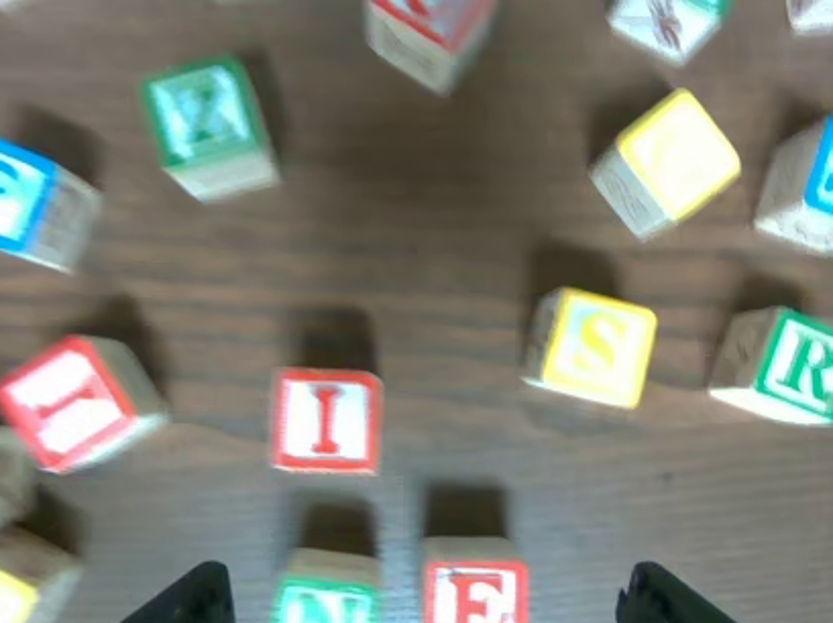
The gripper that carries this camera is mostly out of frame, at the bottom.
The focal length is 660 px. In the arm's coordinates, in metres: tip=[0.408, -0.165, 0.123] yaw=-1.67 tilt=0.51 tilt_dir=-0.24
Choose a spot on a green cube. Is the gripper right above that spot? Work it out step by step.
Green cube: at (202, 102)
Going straight down, the gripper lands at: (389, 483)
Gap right in the picture: about -0.057 m
Gap up in the picture: about 0.116 m
Picture right, in the arm's axes = (cos(yaw), sin(yaw)) = (cos(-1.67), sin(-1.67)) = (-0.099, -0.995)
Picture up, in the arm's axes = (-sin(yaw), cos(yaw)) = (0.995, -0.099)
Move = gap right * picture right + gap up * picture up = -0.057 * (-0.099, -0.995) + 0.116 * (0.995, -0.099) = (0.121, 0.045) m
Target = tip + move = (0.408, -0.165) + (0.121, 0.045) = (0.529, -0.120) m
Length of the move = sqrt(0.121^2 + 0.045^2) = 0.129 m
Lined up (within 0.02 m)? 0.129 >= 0.02, so no
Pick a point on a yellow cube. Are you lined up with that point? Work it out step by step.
Yellow cube: at (591, 334)
Going straight down, the gripper lands at: (389, 483)
Gap right in the picture: about 0.061 m
Gap up in the picture: about 0.048 m
Picture right, in the arm's axes = (cos(yaw), sin(yaw)) = (cos(-1.67), sin(-1.67)) = (-0.099, -0.995)
Picture up, in the arm's axes = (-sin(yaw), cos(yaw)) = (0.995, -0.099)
Move = gap right * picture right + gap up * picture up = 0.061 * (-0.099, -0.995) + 0.048 * (0.995, -0.099) = (0.042, -0.065) m
Target = tip + move = (0.408, -0.165) + (0.042, -0.065) = (0.450, -0.230) m
Length of the move = sqrt(0.042^2 + (-0.065)^2) = 0.077 m
Lined up (within 0.02 m)? 0.077 >= 0.02, so no
